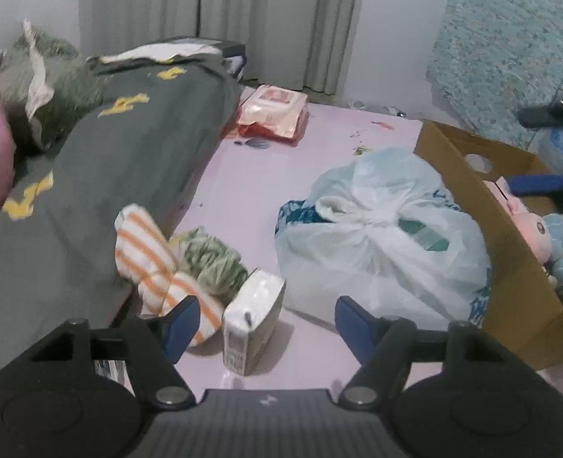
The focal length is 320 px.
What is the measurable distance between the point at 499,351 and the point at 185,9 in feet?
9.018

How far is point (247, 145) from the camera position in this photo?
20.35 inches

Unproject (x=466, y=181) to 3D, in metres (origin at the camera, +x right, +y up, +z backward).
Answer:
(0.229, 0.058, -0.343)

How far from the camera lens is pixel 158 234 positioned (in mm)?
249

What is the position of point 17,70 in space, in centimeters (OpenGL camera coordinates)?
(-49.5, 30.1, -38.7)

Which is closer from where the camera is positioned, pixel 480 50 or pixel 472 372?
pixel 472 372

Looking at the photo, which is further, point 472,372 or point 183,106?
point 183,106

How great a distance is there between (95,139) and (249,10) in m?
2.301

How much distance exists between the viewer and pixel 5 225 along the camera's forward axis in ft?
0.733

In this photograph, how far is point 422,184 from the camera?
0.300 m

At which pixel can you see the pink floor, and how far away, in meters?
(264,174), 0.459 meters

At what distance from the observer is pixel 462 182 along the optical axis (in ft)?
1.154

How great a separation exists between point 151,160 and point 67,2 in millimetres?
2796

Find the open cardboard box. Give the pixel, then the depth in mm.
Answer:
(460,174), 356 mm

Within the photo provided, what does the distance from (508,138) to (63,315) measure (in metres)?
1.596

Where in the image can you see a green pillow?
(46,97)

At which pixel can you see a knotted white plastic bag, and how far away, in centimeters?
(379,234), 27.1 centimeters

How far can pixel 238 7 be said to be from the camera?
79.43 inches

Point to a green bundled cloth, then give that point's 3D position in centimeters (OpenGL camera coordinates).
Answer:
(215, 262), at (-4.7, -2.4, -22.4)

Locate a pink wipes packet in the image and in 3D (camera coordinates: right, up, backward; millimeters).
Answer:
(274, 110), at (-11, 206, -531)

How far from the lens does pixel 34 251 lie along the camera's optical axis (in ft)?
0.680

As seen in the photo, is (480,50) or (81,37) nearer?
(480,50)

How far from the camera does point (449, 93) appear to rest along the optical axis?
1.611m
